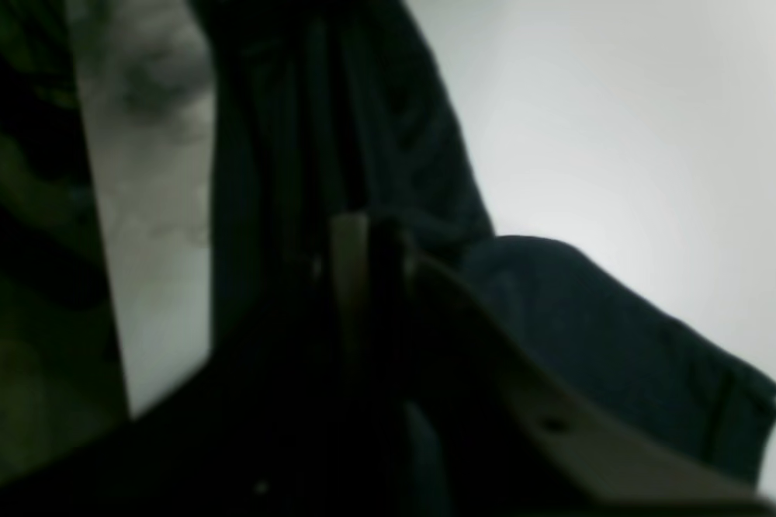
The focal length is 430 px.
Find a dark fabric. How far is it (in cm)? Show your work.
Location: (672, 385)
Endpoints: (470, 249), (764, 445)
Span in pixels = sqrt((764 - 470)^2 + (445 - 249)^2) = 353 px
True span ≈ 14.7 cm
Depth = focal length * true span / span in pixels = 430 * 14.7 / 353 = 17.9 cm
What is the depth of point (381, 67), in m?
0.225
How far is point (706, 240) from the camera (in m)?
0.205
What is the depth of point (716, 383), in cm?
18.3
